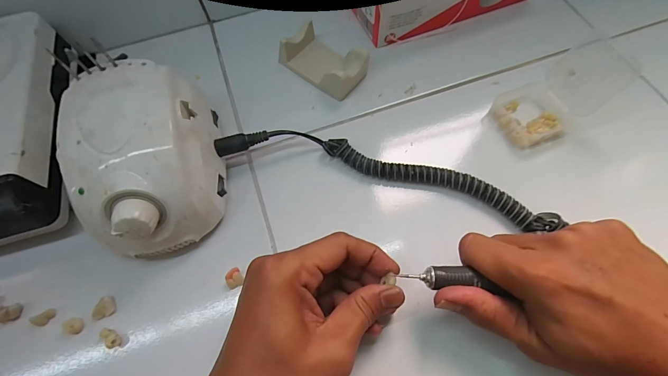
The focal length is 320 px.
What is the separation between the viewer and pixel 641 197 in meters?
0.333

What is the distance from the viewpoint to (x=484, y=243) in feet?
0.711

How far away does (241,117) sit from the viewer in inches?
12.96

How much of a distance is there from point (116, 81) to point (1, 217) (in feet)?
0.431

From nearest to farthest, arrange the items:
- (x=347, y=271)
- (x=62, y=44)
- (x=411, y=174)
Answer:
(x=347, y=271) < (x=411, y=174) < (x=62, y=44)

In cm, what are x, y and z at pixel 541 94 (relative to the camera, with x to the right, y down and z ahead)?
(20.2, -9.1, 31.4)

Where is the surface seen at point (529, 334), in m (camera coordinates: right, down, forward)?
(0.118, 0.088, 0.193)

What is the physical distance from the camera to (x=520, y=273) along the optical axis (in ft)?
0.621

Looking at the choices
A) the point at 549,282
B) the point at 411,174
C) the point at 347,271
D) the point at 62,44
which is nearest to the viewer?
the point at 549,282

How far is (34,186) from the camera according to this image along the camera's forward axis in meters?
0.246

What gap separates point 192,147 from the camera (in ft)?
0.805

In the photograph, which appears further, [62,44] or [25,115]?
[62,44]

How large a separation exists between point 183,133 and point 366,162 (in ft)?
0.490

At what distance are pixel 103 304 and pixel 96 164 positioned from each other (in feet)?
0.375

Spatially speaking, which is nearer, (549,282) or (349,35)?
(549,282)

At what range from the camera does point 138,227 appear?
21.9 cm

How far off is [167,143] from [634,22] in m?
0.505

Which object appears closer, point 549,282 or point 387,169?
point 549,282

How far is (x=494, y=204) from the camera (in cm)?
26.9

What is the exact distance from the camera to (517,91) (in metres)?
0.328

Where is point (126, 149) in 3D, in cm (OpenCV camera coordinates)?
(-14.5, -2.7, 22.4)

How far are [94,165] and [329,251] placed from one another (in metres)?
0.173

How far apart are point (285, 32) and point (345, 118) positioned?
144 mm
